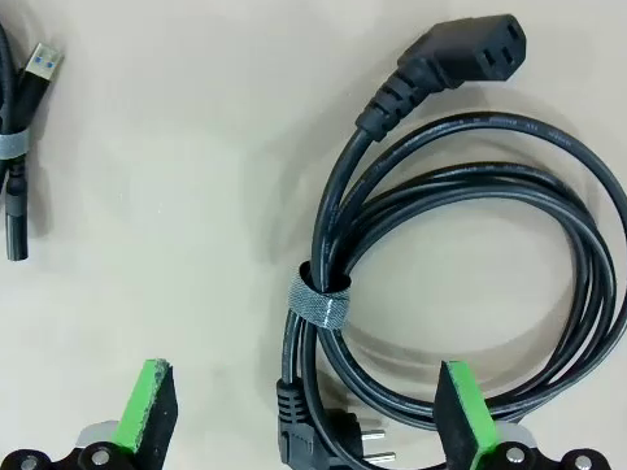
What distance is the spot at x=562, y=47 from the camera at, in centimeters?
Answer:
15.5 centimeters
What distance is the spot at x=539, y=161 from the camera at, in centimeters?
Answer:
17.4 centimeters
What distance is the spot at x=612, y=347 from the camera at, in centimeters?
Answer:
17.9 centimeters
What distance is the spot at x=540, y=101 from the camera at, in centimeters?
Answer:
16.4 centimeters
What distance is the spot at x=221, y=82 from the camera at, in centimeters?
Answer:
16.6 centimeters
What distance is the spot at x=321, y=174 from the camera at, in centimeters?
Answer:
17.9 centimeters
